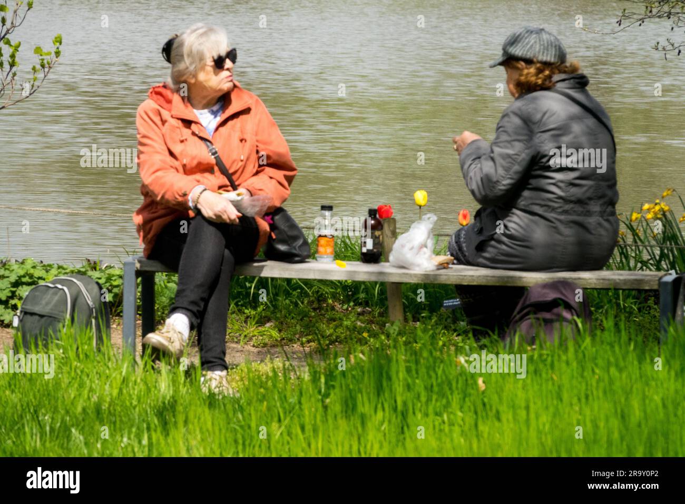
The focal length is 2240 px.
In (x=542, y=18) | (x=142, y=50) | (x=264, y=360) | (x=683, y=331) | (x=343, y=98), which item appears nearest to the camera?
(x=683, y=331)

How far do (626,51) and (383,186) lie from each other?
30070mm

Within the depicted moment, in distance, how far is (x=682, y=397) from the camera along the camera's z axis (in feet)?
25.4

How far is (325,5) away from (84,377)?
64.8 meters

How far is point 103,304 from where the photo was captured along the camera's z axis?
34.9 feet

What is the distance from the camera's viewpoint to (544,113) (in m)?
9.58

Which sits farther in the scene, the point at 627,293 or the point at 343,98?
the point at 343,98

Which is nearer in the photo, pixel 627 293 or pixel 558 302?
pixel 558 302

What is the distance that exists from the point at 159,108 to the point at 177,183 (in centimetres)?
60

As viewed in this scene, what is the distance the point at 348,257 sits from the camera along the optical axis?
13422mm

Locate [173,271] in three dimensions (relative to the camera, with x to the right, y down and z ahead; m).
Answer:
(-0.78, 0.09, 10.39)

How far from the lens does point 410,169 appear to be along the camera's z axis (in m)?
22.7

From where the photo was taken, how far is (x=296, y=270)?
33.7ft

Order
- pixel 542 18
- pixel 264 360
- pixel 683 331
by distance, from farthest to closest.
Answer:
pixel 542 18 > pixel 264 360 > pixel 683 331

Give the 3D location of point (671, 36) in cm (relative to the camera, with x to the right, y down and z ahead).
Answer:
(728, -478, 4969)

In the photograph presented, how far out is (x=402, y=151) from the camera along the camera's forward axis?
24344 millimetres

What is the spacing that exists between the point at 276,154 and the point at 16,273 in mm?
3308

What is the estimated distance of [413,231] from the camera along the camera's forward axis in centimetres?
1035

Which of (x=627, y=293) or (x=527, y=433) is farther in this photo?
(x=627, y=293)

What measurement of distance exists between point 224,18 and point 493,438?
155ft

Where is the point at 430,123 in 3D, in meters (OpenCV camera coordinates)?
(1.09, -1.60, 27.92)

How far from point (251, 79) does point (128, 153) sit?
38.6ft

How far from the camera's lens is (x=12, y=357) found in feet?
30.7
